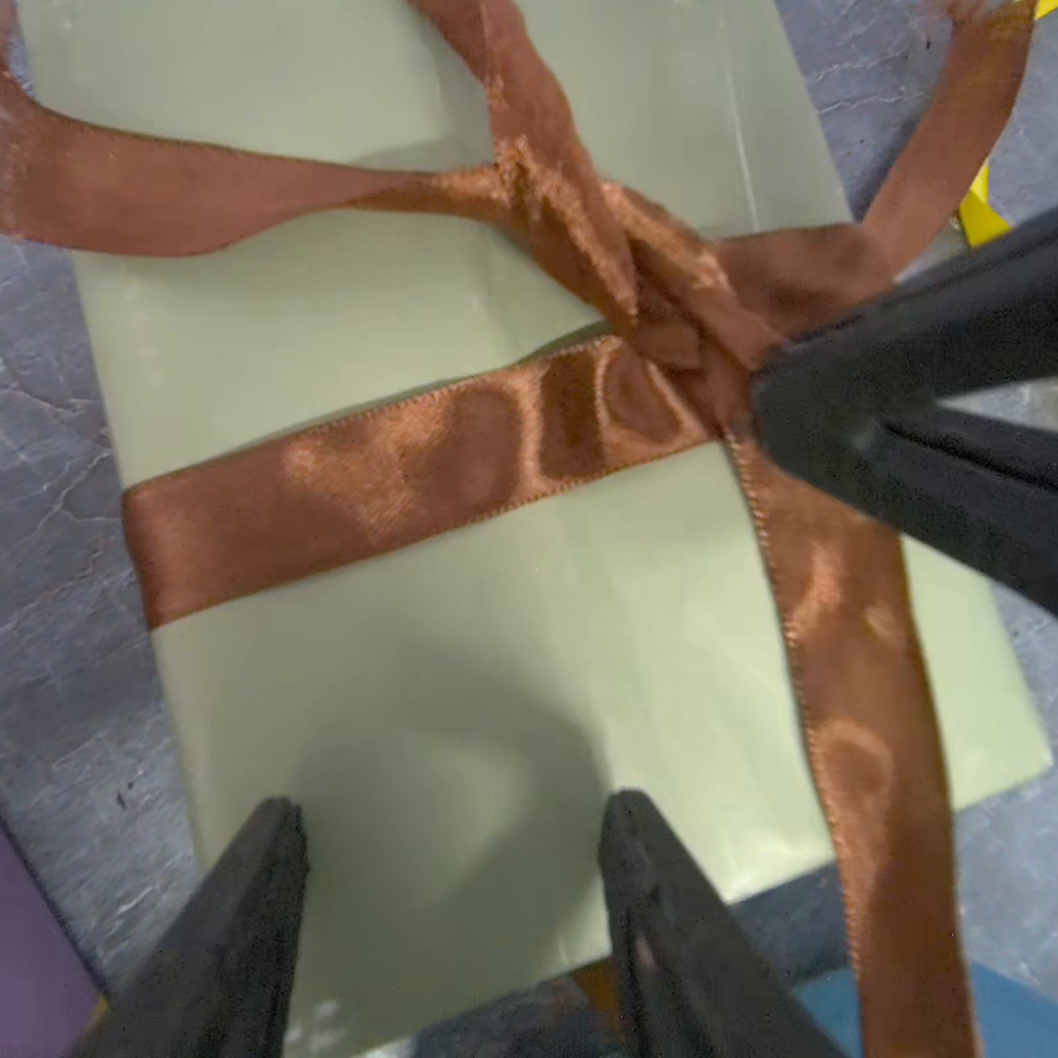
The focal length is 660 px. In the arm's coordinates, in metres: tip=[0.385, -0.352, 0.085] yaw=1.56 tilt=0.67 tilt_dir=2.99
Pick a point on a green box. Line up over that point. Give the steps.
Green box: at (408, 678)
Spot straight below the gripper: (440, 834)
Offset right in the image ≈ -0.004 m
Offset up in the image ≈ 0.021 m
Image right, in the arm's axes = (cos(yaw), sin(yaw)) = (cos(1.56), sin(1.56)) = (0.011, 1.000)
Image up, in the arm's axes = (-sin(yaw), cos(yaw)) = (-1.000, 0.011)
Move = offset right × image right + offset up × image up = -0.004 × (0.011, 1.000) + 0.021 × (-1.000, 0.011) = (-0.021, -0.004) m
New position = tip + move = (0.385, -0.352) + (-0.021, -0.004) = (0.364, -0.356) m
Length of the move = √((-0.021)² + (-0.004)²) = 0.021 m
Lined up before moving (within 0.02 m)? 0.021 ≥ 0.02, so no
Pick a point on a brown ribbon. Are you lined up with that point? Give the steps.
Brown ribbon: at (408, 471)
Spot straight below the gripper: (440, 834)
Offset right in the image ≈ -0.005 m
Offset up in the image ≈ 0.050 m
Image right, in the arm's axes = (cos(yaw), sin(yaw)) = (cos(1.56), sin(1.56)) = (0.011, 1.000)
Image up, in the arm's axes = (-sin(yaw), cos(yaw)) = (-1.000, 0.011)
Move = offset right × image right + offset up × image up = -0.005 × (0.011, 1.000) + 0.050 × (-1.000, 0.011) = (-0.050, -0.004) m
New position = tip + move = (0.385, -0.352) + (-0.050, -0.004) = (0.335, -0.356) m
Length of the move = √((-0.050)² + (-0.004)²) = 0.050 m
Lined up (within 0.02 m)? 0.050 ≥ 0.02, so no
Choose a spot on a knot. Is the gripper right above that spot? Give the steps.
Knot: at (662, 310)
Spot straight below the gripper: (440, 834)
Offset right in the image ≈ 0.035 m
Offset up in the image ≈ 0.073 m
Image right, in the arm's axes = (cos(yaw), sin(yaw)) = (cos(1.56), sin(1.56)) = (0.011, 1.000)
Image up, in the arm's axes = (-sin(yaw), cos(yaw)) = (-1.000, 0.011)
Move = offset right × image right + offset up × image up = 0.035 × (0.011, 1.000) + 0.073 × (-1.000, 0.011) = (-0.073, 0.036) m
New position = tip + move = (0.385, -0.352) + (-0.073, 0.036) = (0.312, -0.316) m
Length of the move = √((-0.073)² + 0.036²) = 0.081 m
Lined up (within 0.02 m)? 0.081 ≥ 0.02, so no
